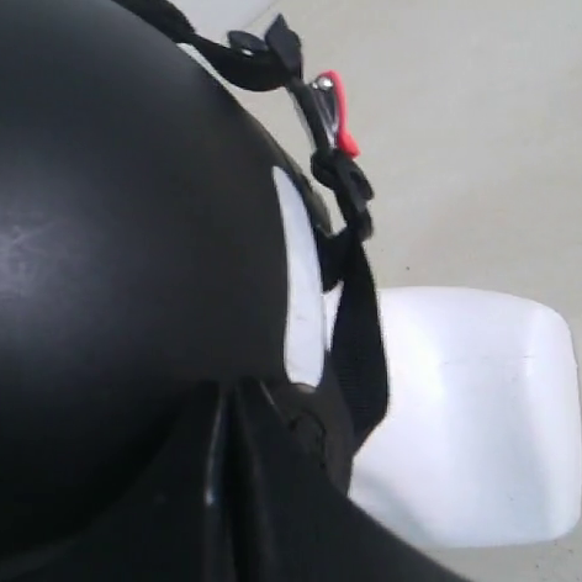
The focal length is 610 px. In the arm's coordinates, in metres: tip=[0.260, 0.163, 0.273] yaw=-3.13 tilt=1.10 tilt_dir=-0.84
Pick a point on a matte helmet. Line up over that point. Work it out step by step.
Matte helmet: at (89, 262)
Where the gripper would land: (226, 422)
Error right in the image ≈ 0.001 m
Error up in the image ≈ 0.025 m
Image right, in the arm's axes = (cos(yaw), sin(yaw)) = (cos(-3.13), sin(-3.13)) = (-1.000, -0.012)
Image up, in the arm's axes = (-sin(yaw), cos(yaw)) = (0.012, -1.000)
Move = error right * image right + error up * image up = 0.001 * (-1.000, -0.012) + 0.025 * (0.012, -1.000) = (-0.001, -0.025) m
Goal = tip + move = (0.260, 0.163) + (-0.001, -0.025) = (0.259, 0.138) m
Length of the move = sqrt((-0.001)^2 + (-0.025)^2) = 0.025 m
Lined up before moving (within 0.02 m)? 0.025 >= 0.02, so no
